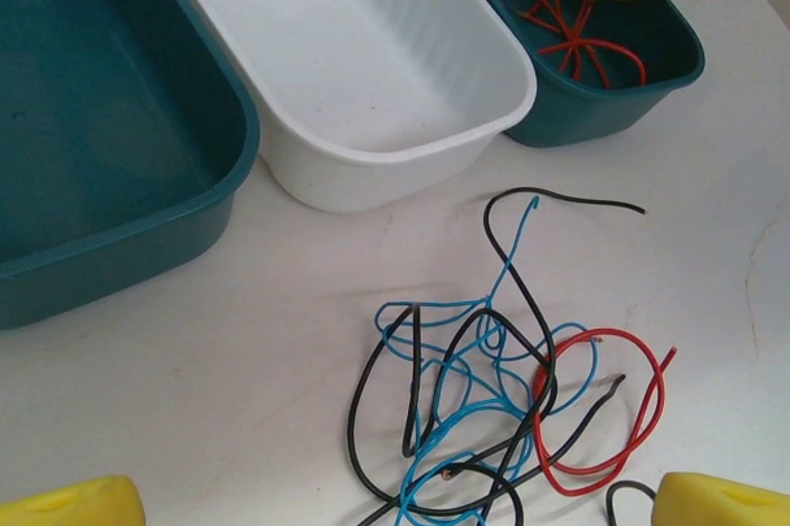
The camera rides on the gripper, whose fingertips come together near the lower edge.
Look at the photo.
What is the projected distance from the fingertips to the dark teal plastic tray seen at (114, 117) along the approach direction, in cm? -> 21.7 centimetres
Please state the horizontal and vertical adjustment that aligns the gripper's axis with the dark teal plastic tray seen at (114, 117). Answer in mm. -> Left 148 millimetres, up 48 millimetres
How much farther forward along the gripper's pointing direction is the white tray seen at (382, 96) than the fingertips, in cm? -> 29.4 centimetres
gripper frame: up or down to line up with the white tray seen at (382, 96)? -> Up
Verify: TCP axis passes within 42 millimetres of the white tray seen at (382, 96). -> No
